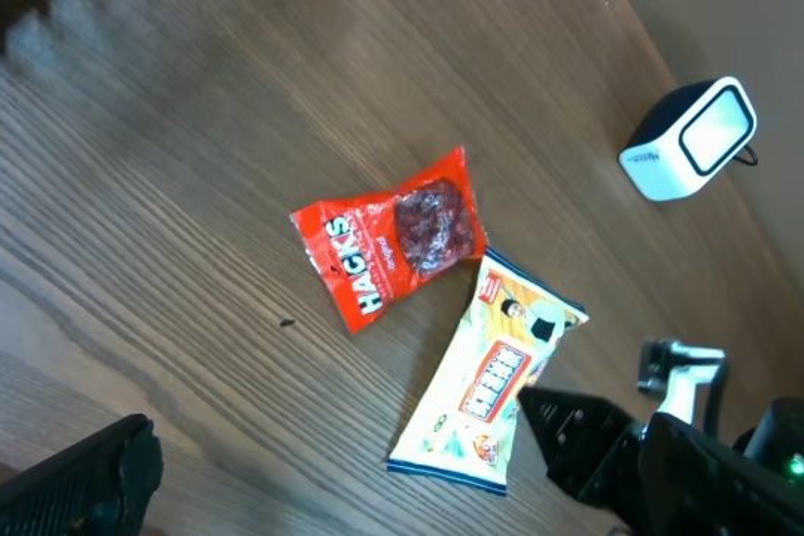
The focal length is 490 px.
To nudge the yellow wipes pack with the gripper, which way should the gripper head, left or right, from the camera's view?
right
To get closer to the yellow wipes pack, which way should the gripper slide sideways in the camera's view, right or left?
right
